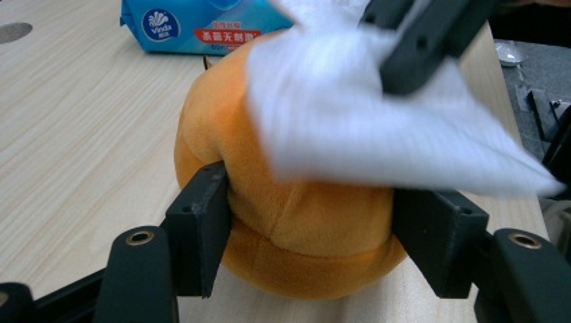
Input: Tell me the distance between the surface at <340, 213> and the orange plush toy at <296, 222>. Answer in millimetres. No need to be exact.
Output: 12 mm
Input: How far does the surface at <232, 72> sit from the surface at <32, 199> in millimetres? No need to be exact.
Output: 188 mm
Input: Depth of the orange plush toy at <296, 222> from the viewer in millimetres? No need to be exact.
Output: 81 mm
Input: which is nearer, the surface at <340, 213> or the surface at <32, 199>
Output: The surface at <340, 213>
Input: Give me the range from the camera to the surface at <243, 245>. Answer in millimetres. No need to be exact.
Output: 91 mm
